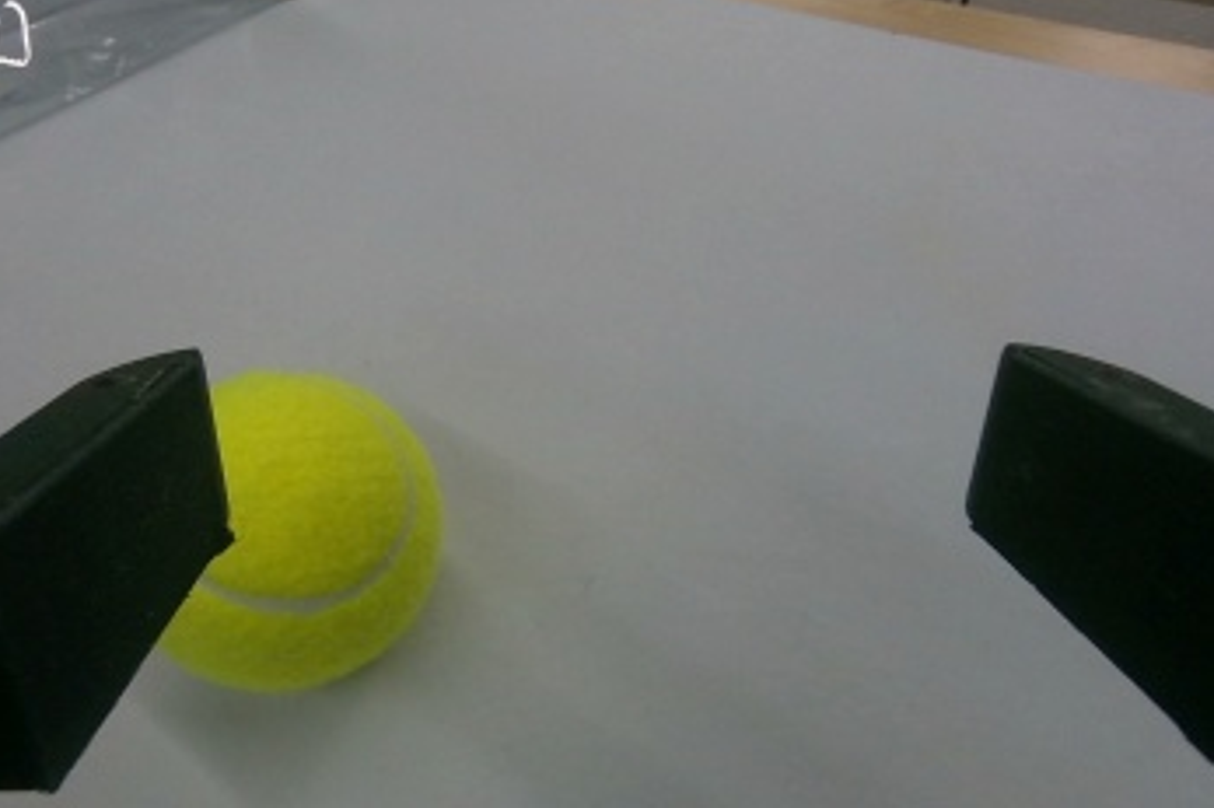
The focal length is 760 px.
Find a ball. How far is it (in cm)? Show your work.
Pixel: (316, 529)
Edge pixels: (280, 690), (346, 386)
Size in pixels = √((346 - 280)² + (690 - 386)²) = 311 px
Physical size ≈ 6.0 cm
Distance from the camera = focal length × physical size / size in pixels = 760 × 6.0 / 311 = 14.7 cm
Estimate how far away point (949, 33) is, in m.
0.407
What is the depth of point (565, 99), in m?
0.348
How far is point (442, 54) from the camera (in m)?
0.383
